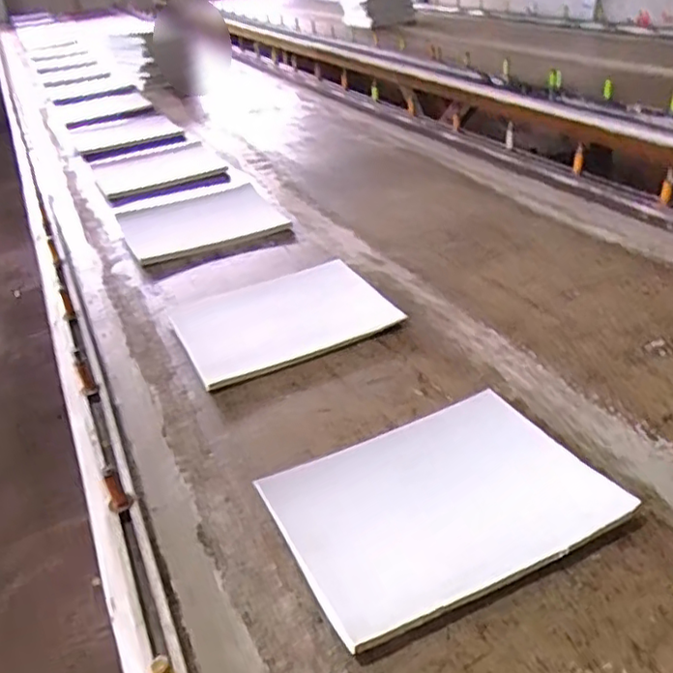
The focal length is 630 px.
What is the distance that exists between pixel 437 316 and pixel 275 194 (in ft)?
2.159

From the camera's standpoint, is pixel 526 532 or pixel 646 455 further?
pixel 646 455

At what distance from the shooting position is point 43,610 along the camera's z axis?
1518 millimetres

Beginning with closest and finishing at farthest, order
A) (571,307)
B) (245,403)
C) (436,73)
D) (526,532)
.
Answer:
(526,532) < (245,403) < (571,307) < (436,73)

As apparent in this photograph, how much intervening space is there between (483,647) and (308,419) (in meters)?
0.294

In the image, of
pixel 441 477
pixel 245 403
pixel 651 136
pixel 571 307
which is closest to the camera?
pixel 441 477

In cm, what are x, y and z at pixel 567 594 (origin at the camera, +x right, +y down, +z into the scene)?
(18.0, 20.1, 49.4)

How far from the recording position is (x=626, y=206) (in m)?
1.047

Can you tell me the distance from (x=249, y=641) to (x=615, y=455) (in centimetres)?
37.7

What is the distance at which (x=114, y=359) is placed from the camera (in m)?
0.856

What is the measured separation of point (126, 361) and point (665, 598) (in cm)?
66.4

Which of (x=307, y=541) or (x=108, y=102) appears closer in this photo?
(x=307, y=541)

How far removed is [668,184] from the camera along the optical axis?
3.265ft

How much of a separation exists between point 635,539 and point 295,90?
215.1 centimetres

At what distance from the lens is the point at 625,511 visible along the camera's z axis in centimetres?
52.6

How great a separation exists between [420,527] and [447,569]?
1.88 inches

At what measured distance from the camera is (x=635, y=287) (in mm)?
864

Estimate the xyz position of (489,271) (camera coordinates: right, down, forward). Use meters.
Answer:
(0.223, -0.095, 0.922)

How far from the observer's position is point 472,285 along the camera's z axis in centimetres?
88.8

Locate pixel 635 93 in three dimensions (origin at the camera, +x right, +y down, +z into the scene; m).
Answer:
(0.703, -0.571, 1.487)

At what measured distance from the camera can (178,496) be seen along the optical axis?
619mm

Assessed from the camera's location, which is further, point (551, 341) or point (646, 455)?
point (551, 341)

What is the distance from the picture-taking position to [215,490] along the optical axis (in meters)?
0.619
